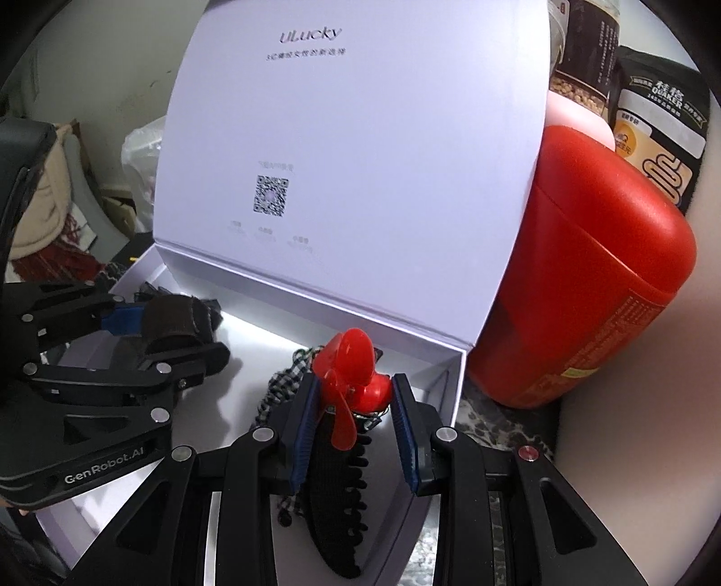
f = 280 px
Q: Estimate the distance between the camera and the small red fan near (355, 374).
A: 10.2 cm
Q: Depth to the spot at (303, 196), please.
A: 11.8 cm
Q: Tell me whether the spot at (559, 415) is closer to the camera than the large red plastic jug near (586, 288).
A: no
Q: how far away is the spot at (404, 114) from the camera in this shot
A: 9.1 cm
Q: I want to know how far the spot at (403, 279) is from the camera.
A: 11.7 cm
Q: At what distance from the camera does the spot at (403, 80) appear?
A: 8.5 cm
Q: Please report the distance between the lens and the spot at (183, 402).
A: 15.1 cm
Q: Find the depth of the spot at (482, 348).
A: 14.6 cm
